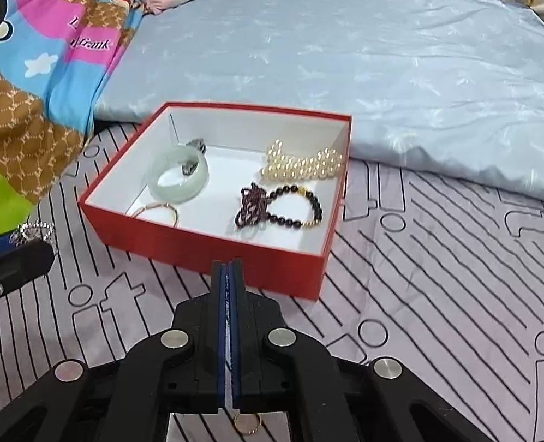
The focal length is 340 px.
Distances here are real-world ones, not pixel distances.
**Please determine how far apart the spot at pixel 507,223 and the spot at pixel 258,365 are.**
approximately 350 mm

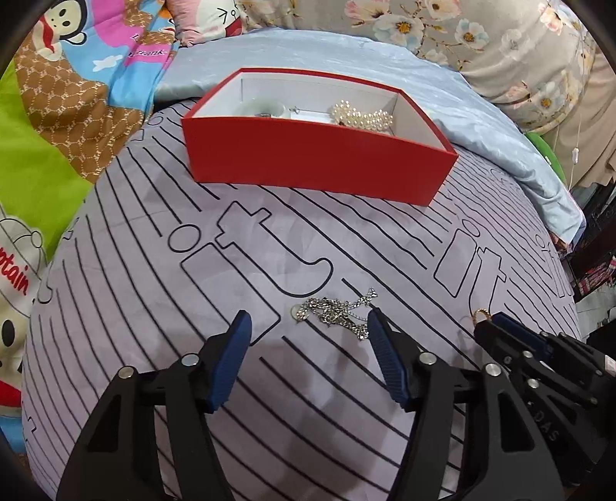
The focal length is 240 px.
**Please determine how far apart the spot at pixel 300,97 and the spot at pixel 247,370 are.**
approximately 325 mm

